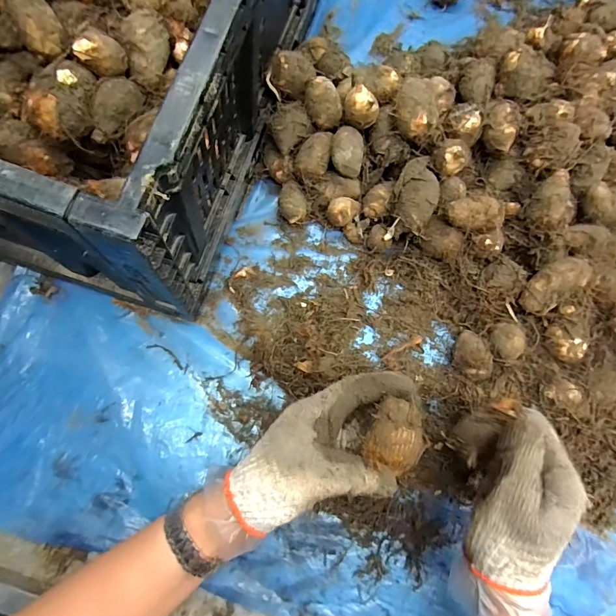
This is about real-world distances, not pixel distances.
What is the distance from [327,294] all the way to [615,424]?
11.66 inches

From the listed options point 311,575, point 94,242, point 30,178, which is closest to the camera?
point 30,178

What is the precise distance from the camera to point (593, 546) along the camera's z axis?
0.347 m

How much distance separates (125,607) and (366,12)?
2.185 feet

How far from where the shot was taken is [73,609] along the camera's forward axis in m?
0.259

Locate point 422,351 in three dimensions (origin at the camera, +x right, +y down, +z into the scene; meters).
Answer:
(0.119, 0.045, 0.392)

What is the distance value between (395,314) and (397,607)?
263 mm

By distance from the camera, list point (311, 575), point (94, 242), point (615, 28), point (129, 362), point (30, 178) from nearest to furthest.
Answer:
point (30, 178) < point (94, 242) < point (311, 575) < point (129, 362) < point (615, 28)

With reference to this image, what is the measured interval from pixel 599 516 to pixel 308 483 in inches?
11.49

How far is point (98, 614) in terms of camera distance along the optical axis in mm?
258

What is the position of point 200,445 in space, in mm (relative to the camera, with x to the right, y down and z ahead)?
(-101, 129, 359)

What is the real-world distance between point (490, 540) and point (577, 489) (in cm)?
6.5

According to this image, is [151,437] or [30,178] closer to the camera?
[30,178]

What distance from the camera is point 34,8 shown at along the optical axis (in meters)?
0.301

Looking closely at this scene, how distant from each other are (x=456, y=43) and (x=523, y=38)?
0.077 m

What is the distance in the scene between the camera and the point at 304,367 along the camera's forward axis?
0.363 meters

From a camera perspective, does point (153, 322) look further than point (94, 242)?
Yes

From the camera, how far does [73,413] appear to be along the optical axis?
36.6 centimetres

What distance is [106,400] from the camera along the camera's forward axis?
0.364 m

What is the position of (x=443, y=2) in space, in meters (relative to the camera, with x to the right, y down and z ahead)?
(0.175, -0.394, 0.491)

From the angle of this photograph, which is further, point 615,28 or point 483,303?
point 615,28

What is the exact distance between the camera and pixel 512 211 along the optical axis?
0.387 meters

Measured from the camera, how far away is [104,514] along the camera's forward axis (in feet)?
1.127
